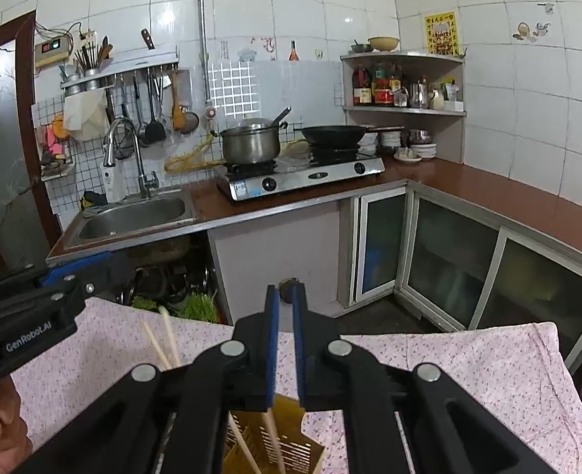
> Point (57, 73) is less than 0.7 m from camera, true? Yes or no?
No
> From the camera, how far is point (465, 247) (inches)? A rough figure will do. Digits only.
42
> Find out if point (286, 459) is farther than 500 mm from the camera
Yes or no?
No
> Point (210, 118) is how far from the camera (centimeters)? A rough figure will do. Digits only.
126
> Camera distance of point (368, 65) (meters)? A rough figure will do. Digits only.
1.47
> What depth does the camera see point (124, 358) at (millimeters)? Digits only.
417
